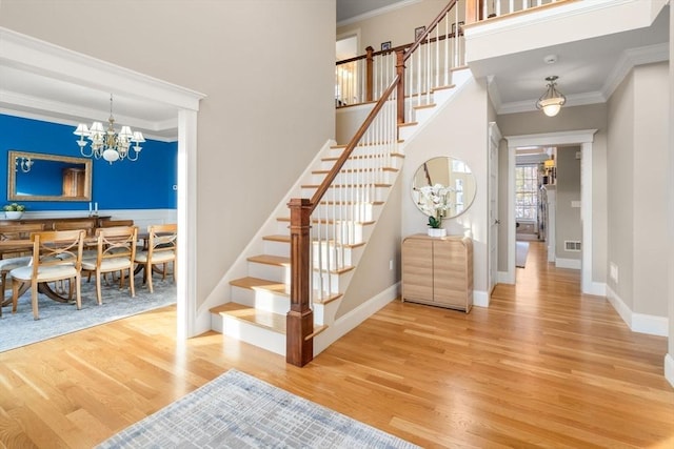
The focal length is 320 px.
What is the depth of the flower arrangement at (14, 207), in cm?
520.7
